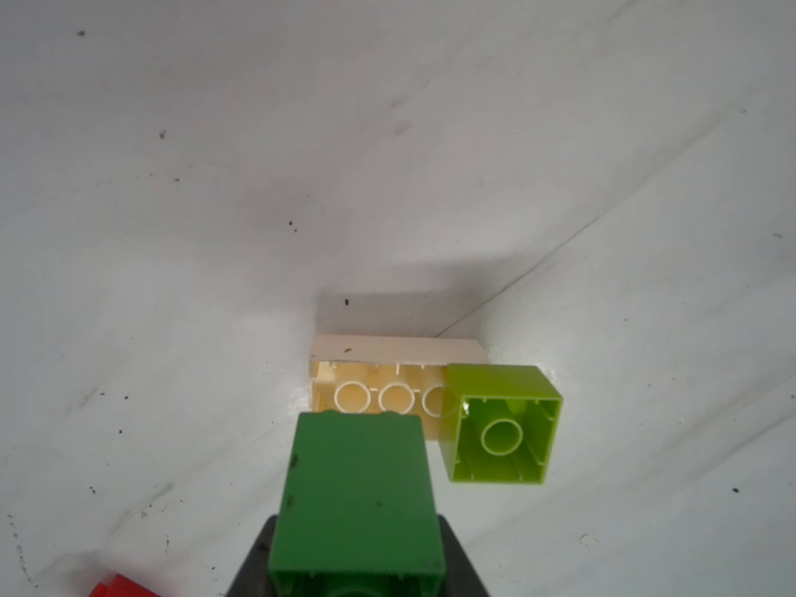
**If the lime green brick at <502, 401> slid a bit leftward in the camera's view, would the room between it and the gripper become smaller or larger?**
Smaller.

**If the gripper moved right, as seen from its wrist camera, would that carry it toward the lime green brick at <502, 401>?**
Yes.

